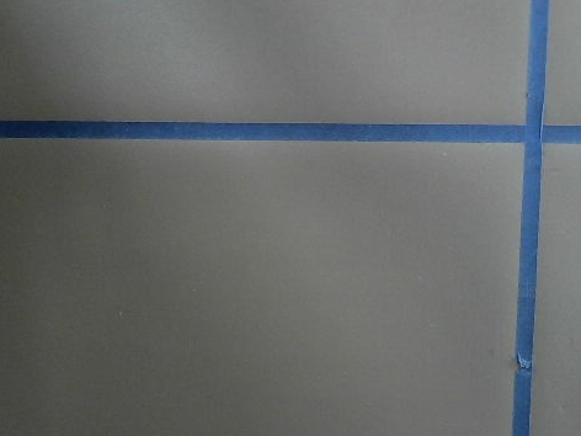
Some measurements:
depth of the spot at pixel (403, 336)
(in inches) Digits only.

12.9

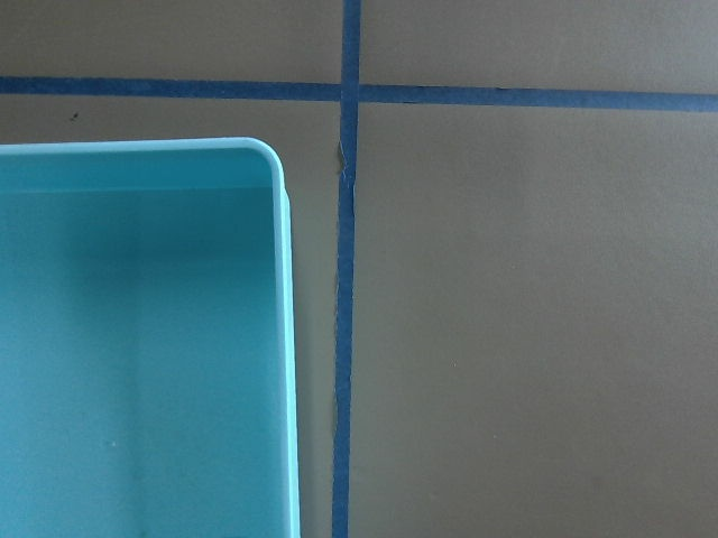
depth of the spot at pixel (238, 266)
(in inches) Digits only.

12.2

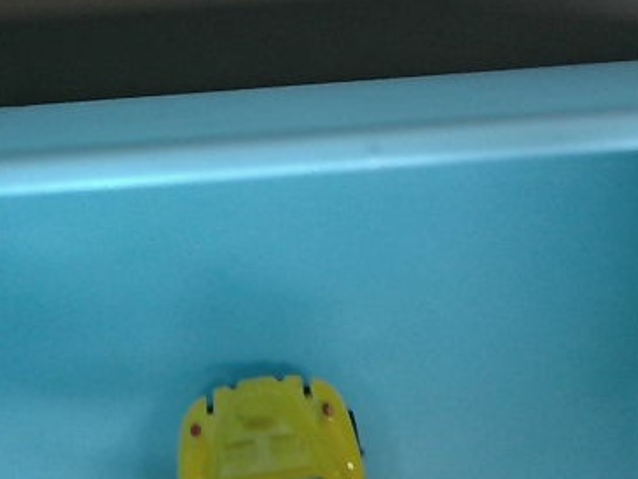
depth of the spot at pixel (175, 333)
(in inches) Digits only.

9.0

